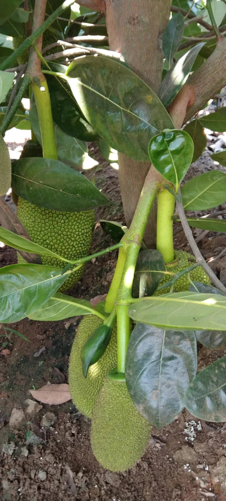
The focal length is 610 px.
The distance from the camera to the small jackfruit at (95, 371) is 34 inches.
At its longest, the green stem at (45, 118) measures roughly 5 inches.
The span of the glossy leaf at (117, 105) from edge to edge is 4 inches.
